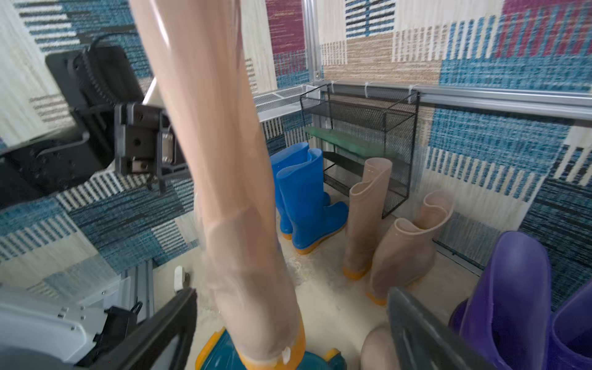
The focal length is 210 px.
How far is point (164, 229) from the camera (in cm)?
70.4
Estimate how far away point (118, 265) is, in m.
0.665
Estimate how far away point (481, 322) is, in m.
0.224
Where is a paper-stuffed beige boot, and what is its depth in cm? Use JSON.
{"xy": [368, 191], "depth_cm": 41.0}
